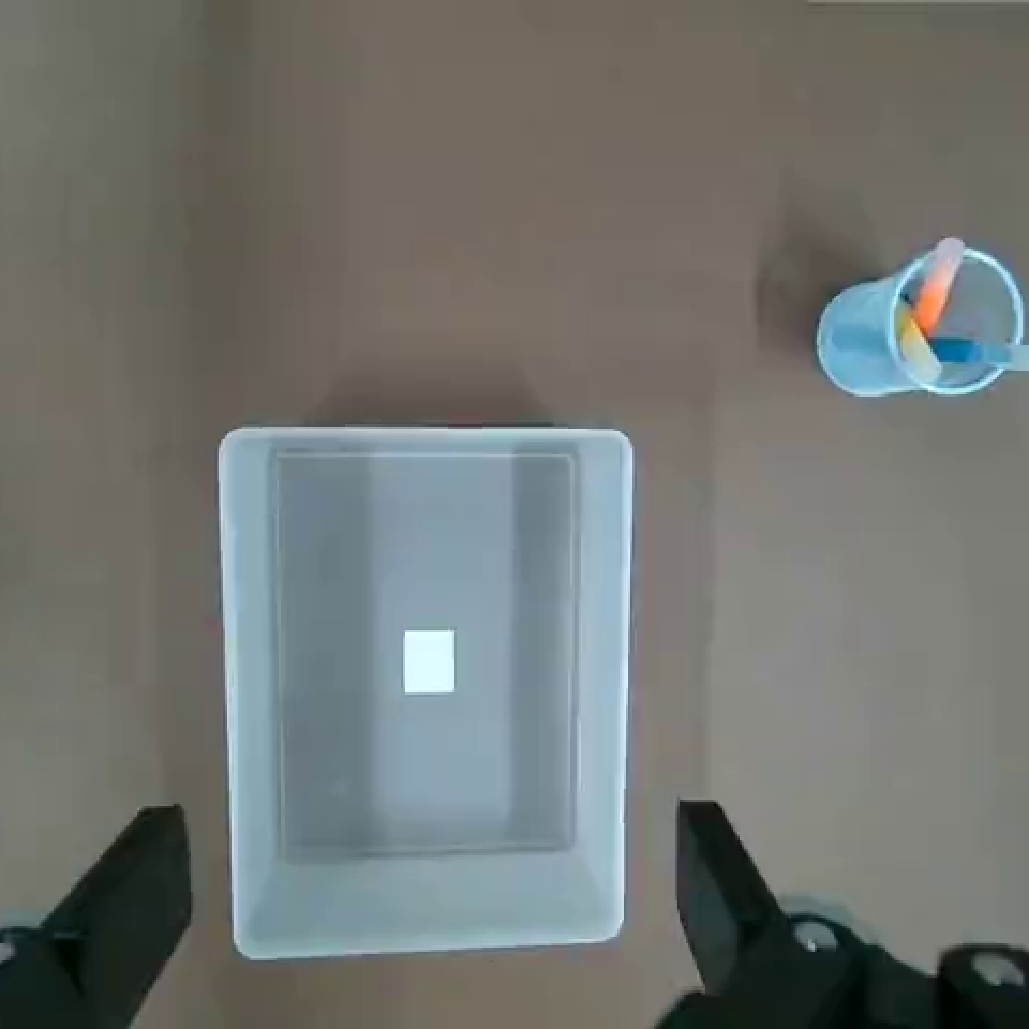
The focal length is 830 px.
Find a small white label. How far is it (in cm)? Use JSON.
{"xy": [427, 648], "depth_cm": 59.4}
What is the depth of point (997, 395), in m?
0.62
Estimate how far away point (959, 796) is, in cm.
64.1
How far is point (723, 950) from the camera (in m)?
0.11
